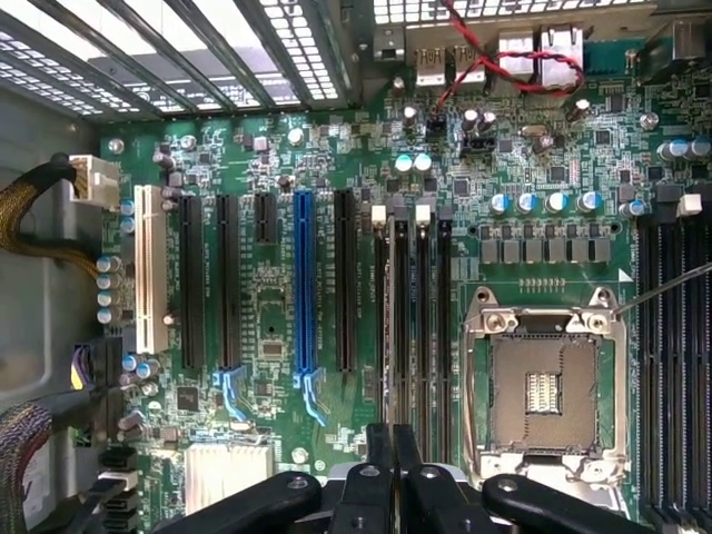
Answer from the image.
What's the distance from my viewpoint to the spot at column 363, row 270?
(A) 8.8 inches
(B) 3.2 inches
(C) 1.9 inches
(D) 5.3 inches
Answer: (A) 8.8 inches
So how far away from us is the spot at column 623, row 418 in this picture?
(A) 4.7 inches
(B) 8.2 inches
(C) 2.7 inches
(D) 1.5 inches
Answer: (B) 8.2 inches
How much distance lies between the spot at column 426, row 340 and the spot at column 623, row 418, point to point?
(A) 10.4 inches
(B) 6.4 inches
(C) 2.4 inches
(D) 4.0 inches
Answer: (D) 4.0 inches
